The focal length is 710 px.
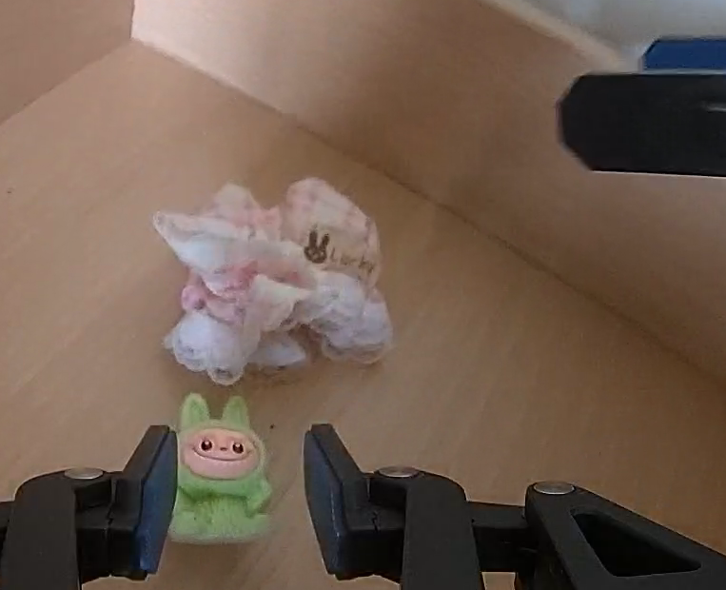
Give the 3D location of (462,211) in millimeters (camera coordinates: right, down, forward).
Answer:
(41, -33, 285)

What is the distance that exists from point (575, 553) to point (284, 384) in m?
0.148

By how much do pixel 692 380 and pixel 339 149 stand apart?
0.180 meters

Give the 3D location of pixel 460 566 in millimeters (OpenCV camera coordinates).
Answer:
(12, 32, 79)

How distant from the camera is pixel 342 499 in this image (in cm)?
10.8

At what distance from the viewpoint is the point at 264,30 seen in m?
0.293

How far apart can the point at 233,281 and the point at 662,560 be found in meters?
0.150

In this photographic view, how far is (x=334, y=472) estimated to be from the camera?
11.6 centimetres

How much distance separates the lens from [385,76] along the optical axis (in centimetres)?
27.1

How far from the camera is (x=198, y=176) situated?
0.274 metres

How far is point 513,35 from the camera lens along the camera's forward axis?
0.756 ft

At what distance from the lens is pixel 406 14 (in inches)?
9.84

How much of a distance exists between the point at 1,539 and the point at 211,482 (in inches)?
3.17

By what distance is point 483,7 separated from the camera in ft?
0.757
